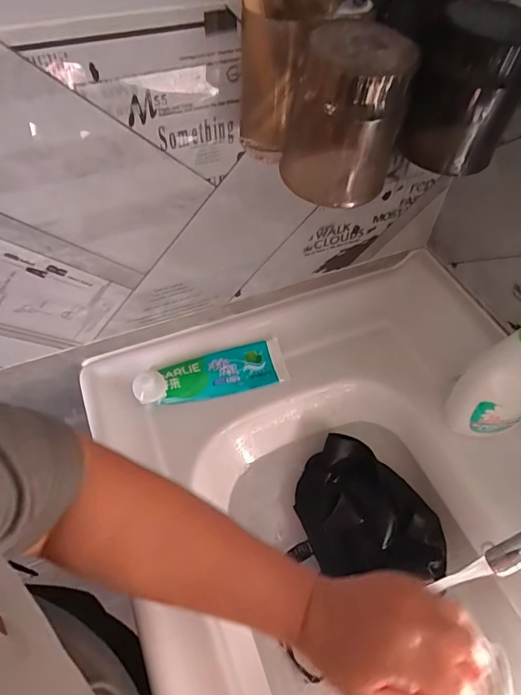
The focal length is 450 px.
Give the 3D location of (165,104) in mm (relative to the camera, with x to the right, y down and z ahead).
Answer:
(-72, -184, 344)

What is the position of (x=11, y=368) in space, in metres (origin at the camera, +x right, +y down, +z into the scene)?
(-0.270, 0.023, 0.492)

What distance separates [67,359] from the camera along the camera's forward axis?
0.515 meters

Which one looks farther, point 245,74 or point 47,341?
point 47,341

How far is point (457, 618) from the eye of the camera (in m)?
0.306

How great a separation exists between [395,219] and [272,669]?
0.493 metres

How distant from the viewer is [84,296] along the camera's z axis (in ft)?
1.495

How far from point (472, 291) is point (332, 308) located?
0.177 metres

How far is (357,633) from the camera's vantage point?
0.980 feet

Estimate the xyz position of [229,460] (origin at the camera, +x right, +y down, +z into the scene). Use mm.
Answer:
(-36, 130, 524)

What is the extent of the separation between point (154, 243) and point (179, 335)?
14.3 cm

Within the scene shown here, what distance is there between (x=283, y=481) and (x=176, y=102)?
400 millimetres

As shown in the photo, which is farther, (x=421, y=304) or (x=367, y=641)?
(x=421, y=304)

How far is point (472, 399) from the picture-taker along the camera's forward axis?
459 mm

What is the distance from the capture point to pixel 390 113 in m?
0.282

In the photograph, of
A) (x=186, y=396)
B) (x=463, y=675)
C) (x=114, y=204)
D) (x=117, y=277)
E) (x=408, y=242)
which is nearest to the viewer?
(x=463, y=675)

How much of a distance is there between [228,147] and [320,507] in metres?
0.385

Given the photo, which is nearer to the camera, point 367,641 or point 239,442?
point 367,641

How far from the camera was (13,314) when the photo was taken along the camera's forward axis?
0.440m

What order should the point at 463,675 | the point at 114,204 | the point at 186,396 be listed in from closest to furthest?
the point at 463,675
the point at 114,204
the point at 186,396

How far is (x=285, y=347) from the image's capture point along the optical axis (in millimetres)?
574

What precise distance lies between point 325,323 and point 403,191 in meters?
0.181

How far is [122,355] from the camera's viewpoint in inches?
21.05
